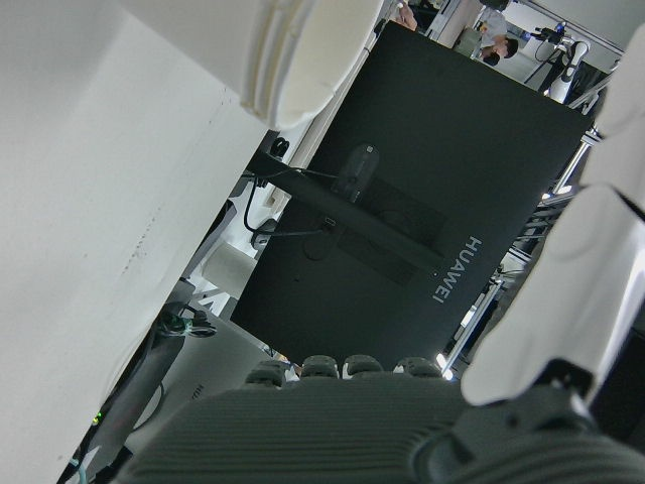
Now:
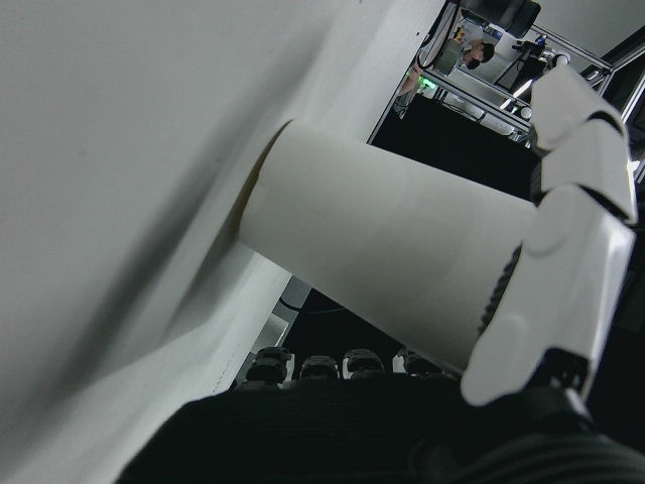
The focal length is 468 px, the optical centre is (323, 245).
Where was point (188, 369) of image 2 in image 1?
[46, 148]
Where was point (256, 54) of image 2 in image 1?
out of view
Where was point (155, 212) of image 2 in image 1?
out of view
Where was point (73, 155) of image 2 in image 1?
out of view
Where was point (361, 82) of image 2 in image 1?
out of view
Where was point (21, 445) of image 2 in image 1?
out of view
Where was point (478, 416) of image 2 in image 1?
on the gripper
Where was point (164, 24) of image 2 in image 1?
out of view
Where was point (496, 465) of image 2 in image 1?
on the gripper
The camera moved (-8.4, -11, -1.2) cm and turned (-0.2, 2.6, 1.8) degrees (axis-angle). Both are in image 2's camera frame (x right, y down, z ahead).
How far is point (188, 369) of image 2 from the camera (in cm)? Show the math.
In image 1: (46, 148)
Lens distortion: small
Corrected for the turn = (46, 148) rotated by (0.2, -2.6, -1.8) degrees = (13, 153)
Parallax in y = 153 - 369 = -216 px
Pixels from centre = 153 - 245 = -92 px
Depth = (focal length * move down - pixels from centre * move ahead) / parallax = (468 * (-11) - (-92) * (-1.2)) / (-216) = (-5148 - 110.4) / (-216) = -5258.4 / (-216) = 24.3 cm
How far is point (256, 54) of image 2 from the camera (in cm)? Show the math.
In image 1: out of view, so can't triangulate
Estimated depth ≈ 11.0 cm
